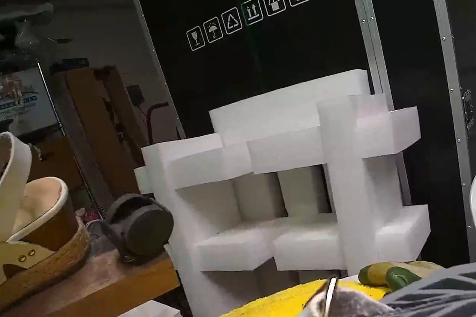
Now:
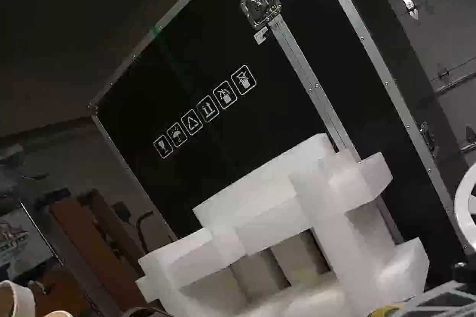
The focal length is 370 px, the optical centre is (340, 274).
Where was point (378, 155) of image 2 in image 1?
[413, 110]
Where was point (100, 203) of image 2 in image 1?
[115, 81]
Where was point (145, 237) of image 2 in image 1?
[153, 127]
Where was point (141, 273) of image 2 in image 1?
[141, 163]
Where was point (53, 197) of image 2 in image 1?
[71, 64]
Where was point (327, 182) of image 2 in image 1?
[354, 121]
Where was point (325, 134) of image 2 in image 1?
[365, 71]
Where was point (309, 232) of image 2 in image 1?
[321, 167]
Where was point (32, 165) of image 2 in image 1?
[58, 27]
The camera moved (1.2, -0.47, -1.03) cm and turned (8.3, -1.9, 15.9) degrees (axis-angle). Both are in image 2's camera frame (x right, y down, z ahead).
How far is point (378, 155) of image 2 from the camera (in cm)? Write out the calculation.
Match in image 1: (413, 110)
Lens distortion: small
Without the rotation = (413, 110) rotated by (-8.3, 1.9, -15.9) degrees = (383, 155)
Shift in x = 383 - 378 = 5 px, too small to triangulate
Depth ≈ 98.8 cm
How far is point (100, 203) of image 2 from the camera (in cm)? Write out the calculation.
Match in image 1: (115, 81)
Lens distortion: too large to triangulate
Depth ≈ 268.9 cm
